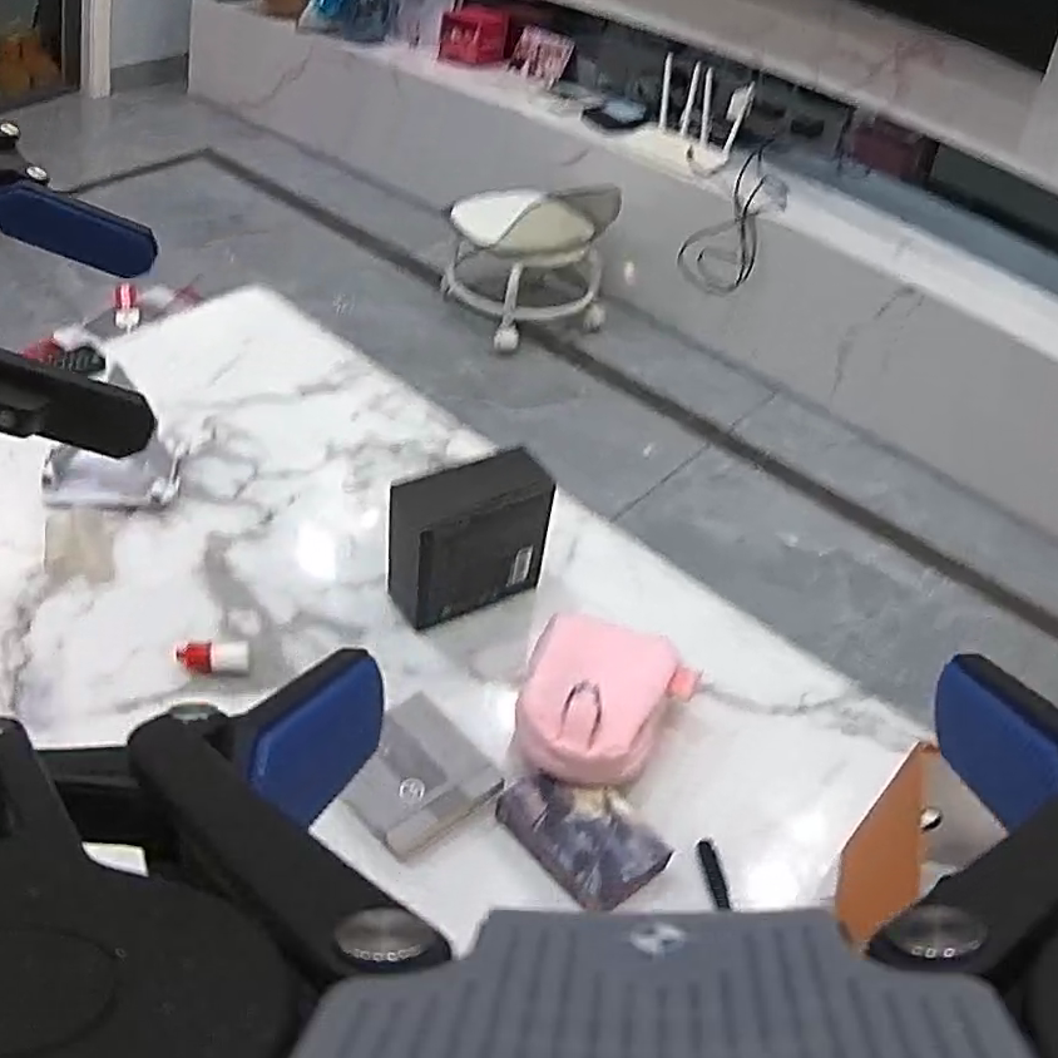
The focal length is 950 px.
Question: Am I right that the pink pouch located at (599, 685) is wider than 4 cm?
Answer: Yes

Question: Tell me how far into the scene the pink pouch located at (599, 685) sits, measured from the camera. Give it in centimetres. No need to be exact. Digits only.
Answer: 54

